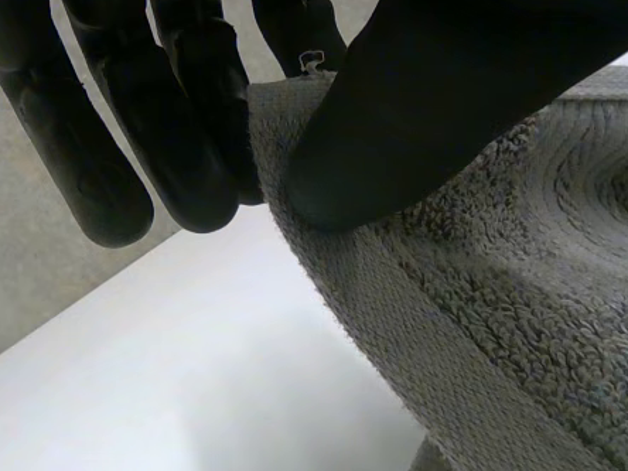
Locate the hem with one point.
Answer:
[376, 304]

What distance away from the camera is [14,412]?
0.430 m

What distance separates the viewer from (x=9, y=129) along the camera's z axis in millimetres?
538

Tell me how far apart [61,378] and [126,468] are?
179 mm

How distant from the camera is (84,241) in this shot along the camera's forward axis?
592 mm

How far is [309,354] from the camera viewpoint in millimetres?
302

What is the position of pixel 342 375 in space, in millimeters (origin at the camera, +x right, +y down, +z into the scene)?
(14, 69, 276)

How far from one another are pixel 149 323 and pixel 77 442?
11.9 cm

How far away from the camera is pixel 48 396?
16.62 inches

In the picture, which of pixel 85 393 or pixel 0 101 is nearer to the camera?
pixel 85 393

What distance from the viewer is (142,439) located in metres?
0.311

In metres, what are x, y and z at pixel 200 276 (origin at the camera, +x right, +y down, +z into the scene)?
(-0.100, 0.036, 0.478)

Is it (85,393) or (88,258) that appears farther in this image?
(88,258)

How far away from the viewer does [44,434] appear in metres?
0.372

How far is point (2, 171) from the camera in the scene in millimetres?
544

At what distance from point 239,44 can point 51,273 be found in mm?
327

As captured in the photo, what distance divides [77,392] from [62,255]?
228mm

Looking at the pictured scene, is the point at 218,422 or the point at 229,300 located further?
the point at 229,300
